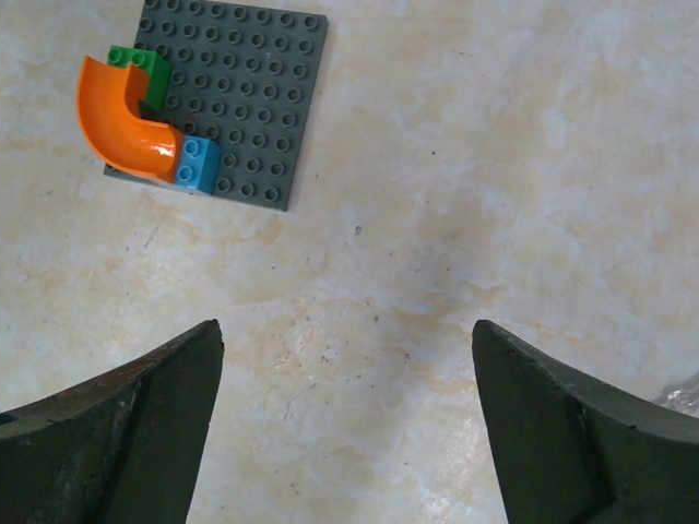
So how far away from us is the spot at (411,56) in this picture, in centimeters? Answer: 29.9cm.
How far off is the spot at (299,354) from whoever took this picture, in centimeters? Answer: 29.8cm.
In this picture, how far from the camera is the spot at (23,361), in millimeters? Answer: 328mm.
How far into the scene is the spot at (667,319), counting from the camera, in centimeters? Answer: 26.5cm.
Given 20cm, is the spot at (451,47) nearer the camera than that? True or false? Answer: False.
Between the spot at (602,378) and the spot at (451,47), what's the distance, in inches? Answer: 8.7in.
